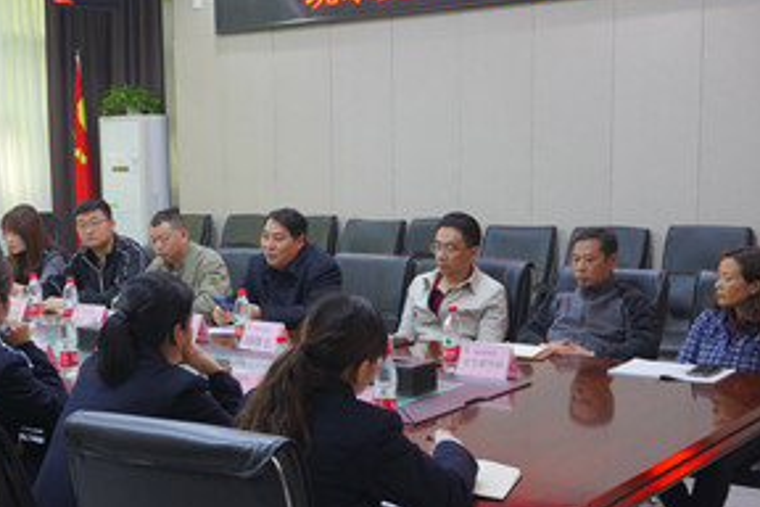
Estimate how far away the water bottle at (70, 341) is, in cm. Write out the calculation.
Edges: (69, 308), (68, 374)
Physical size ≈ 23.4 cm
Size in pixels = √((69 − 68)² + (374 − 308)²) = 66 px
Focal length ≈ 1140 px
Distance = focal length × physical size / size in pixels = 1140 × 23.4 / 66 = 404.2 cm
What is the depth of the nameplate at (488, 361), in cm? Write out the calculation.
Edges: (457, 361), (515, 364)
Physical size ≈ 20.4 cm
Size in pixels = √((515 − 457)² + (364 − 361)²) = 58 px
Distance = focal length × physical size / size in pixels = 1140 × 20.4 / 58 = 401.0 cm
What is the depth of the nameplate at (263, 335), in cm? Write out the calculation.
Edges: (240, 341), (288, 341)
Physical size ≈ 19.5 cm
Size in pixels = 288 − 240 = 48 px
Distance = focal length × physical size / size in pixels = 1140 × 19.5 / 48 = 463.1 cm
